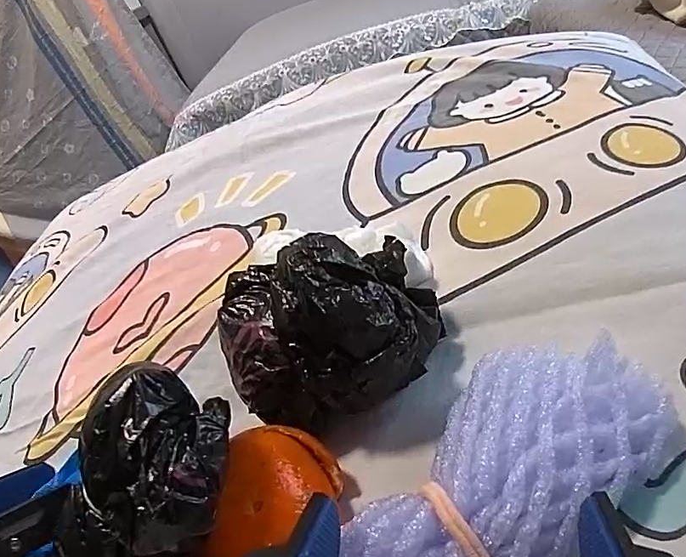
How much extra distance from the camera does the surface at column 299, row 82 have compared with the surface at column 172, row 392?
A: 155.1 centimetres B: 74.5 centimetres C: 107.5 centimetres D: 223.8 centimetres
C: 107.5 centimetres

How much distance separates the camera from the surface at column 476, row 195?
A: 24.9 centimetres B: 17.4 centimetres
A: 24.9 centimetres

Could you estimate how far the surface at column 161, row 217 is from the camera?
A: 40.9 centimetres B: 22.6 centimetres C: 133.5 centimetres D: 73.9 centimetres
A: 40.9 centimetres

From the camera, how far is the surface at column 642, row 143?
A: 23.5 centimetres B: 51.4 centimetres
A: 23.5 centimetres

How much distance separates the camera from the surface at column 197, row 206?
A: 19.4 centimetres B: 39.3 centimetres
B: 39.3 centimetres

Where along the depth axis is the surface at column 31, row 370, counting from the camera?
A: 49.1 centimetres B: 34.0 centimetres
B: 34.0 centimetres

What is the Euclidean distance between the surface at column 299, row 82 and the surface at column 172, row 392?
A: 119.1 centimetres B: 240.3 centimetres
A: 119.1 centimetres

